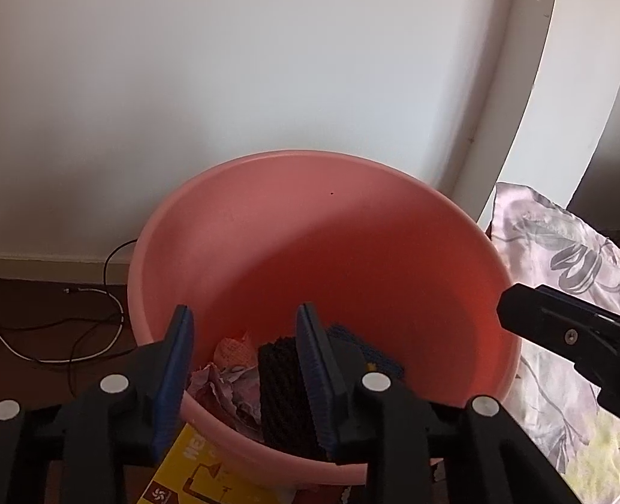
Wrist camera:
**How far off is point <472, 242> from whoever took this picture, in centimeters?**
23.9cm

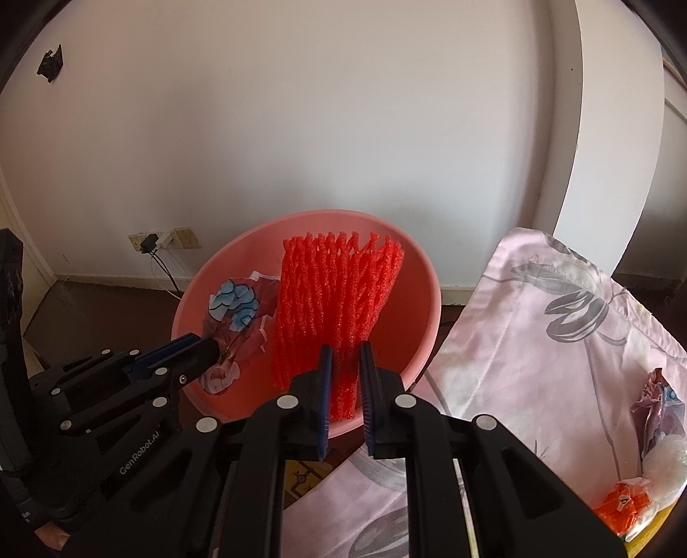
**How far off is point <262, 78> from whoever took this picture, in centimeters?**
40.6cm

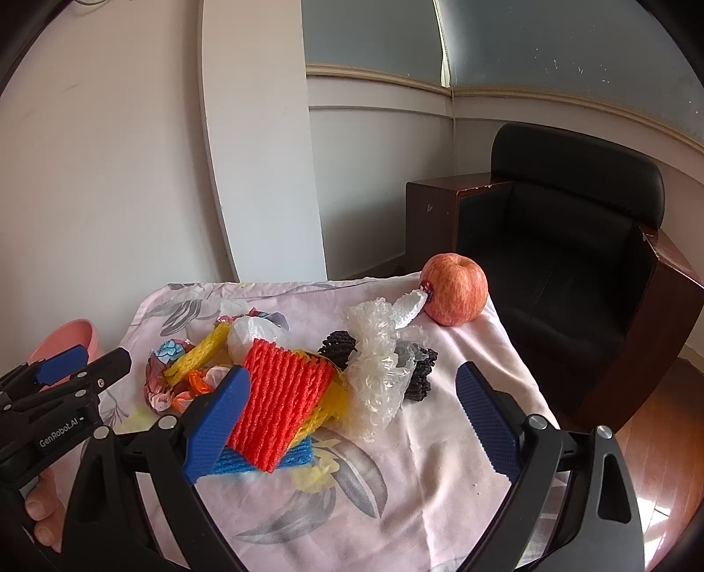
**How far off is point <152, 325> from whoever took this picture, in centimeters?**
32.3cm

